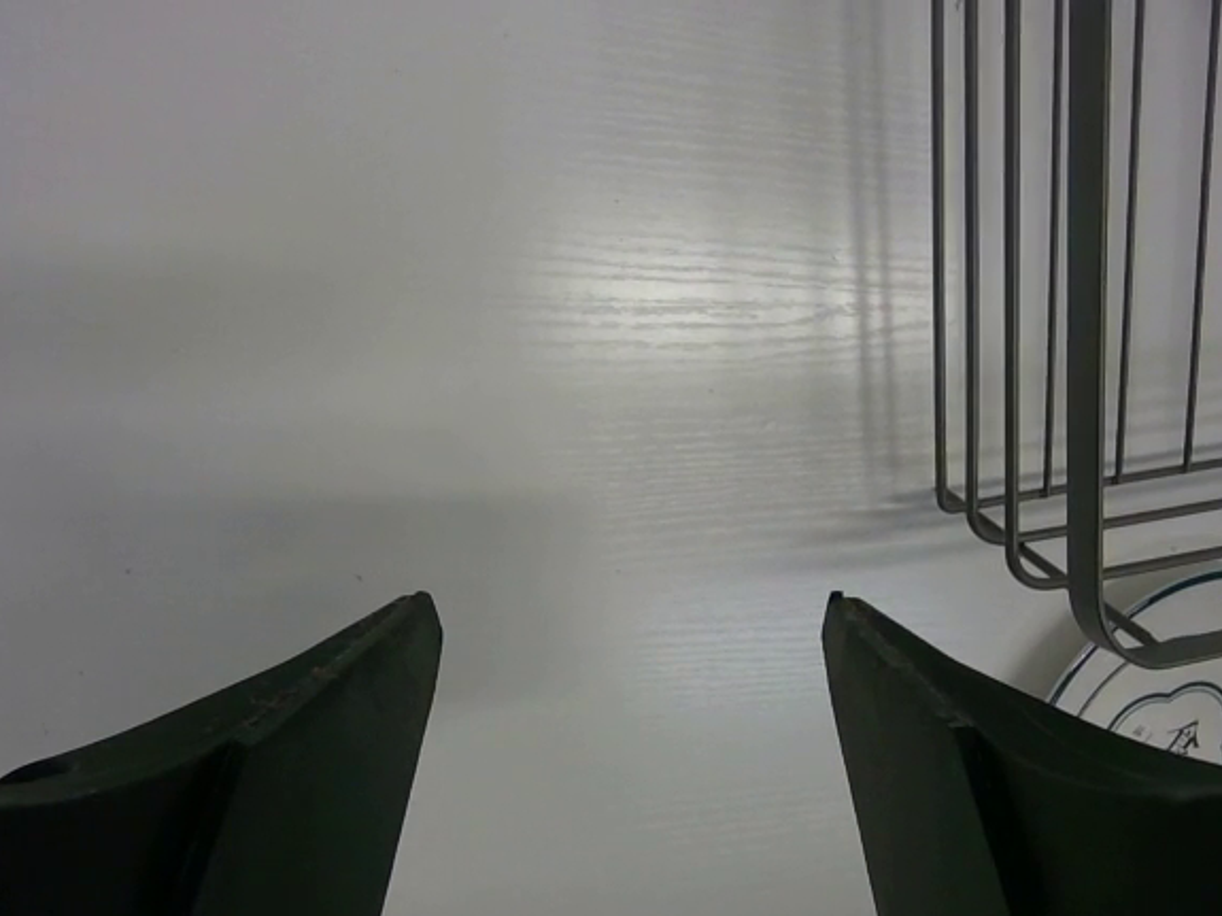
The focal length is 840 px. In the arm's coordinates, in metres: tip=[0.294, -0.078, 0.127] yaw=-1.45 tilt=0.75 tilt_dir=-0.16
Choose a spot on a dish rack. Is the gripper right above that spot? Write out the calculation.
Dish rack: at (1135, 202)
Going straight down, the gripper lands at: (546, 511)
Offset right in the picture: about 0.205 m
Offset up in the picture: about 0.101 m
Picture right, in the arm's axes = (cos(yaw), sin(yaw)) = (cos(-1.45), sin(-1.45)) = (0.121, -0.993)
Picture up, in the arm's axes = (-sin(yaw), cos(yaw)) = (0.993, 0.121)
Move = offset right * picture right + offset up * picture up = 0.205 * (0.121, -0.993) + 0.101 * (0.993, 0.121) = (0.125, -0.191) m
New position = tip + move = (0.294, -0.078) + (0.125, -0.191) = (0.419, -0.269) m
Length of the move = sqrt(0.125^2 + (-0.191)^2) = 0.228 m
Lined up (within 0.02 m)? 0.228 >= 0.02, so no
